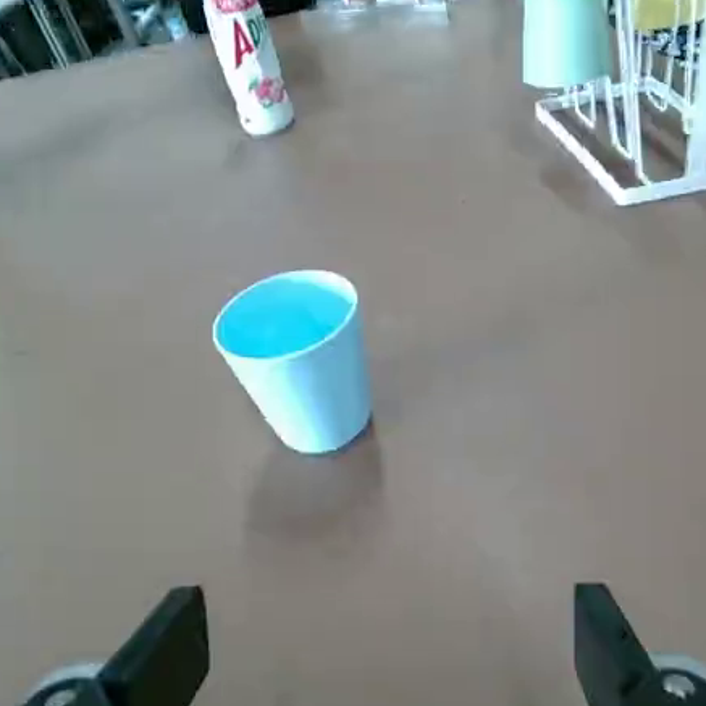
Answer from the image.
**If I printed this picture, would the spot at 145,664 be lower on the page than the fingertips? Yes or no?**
Yes

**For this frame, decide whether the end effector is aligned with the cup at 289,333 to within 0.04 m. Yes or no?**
No

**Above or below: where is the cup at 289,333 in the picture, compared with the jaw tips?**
Above

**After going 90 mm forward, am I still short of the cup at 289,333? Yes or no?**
Yes

